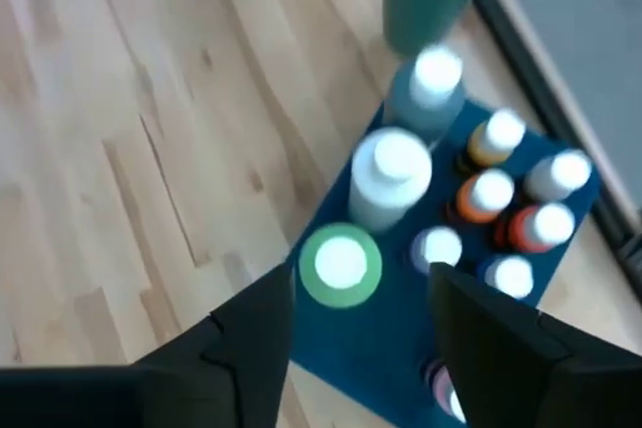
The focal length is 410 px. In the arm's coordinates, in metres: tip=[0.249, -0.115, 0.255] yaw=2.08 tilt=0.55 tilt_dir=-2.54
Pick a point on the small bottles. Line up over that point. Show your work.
Small bottles: at (487, 194)
Going straight down, the gripper lands at: (363, 291)
Error right in the picture ≈ 0.088 m
Error up in the picture ≈ 0.068 m
Picture right, in the arm's axes = (cos(yaw), sin(yaw)) = (cos(2.08), sin(2.08)) = (-0.487, 0.873)
Picture up, in the arm's axes = (-sin(yaw), cos(yaw)) = (-0.873, -0.487)
Move = error right × picture right + error up × picture up = 0.088 × (-0.487, 0.873) + 0.068 × (-0.873, -0.487) = (-0.102, 0.044) m
Target = tip + move = (0.249, -0.115) + (-0.102, 0.044) = (0.147, -0.071) m
Distance to move = √((-0.102)² + 0.044²) = 0.111 m
Lined up before moving (within 0.02 m)? 0.111 ≥ 0.02, so no
